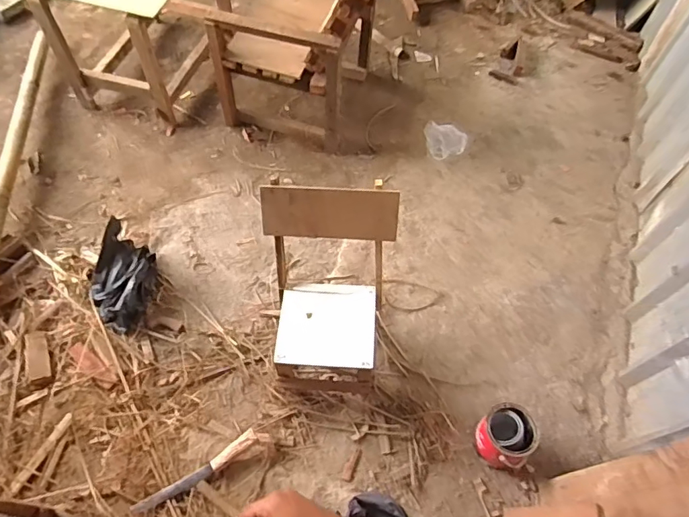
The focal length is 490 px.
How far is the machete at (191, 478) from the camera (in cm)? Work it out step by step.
Edges: (137, 515), (259, 434)
True size ~ 42.2 cm
Apparent size = sqrt((259 - 137)**2 + (515 - 434)**2) = 146 px
Depth = focal length * true size / apparent size = 490 * 42.2 / 146 = 141.6 cm
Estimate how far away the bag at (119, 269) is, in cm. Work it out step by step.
Edges: (111, 216), (129, 335)
True size ~ 41.7 cm
Apparent size = sqrt((129 - 111)**2 + (335 - 216)**2) = 120 px
Depth = focal length * true size / apparent size = 490 * 41.7 / 120 = 170.3 cm
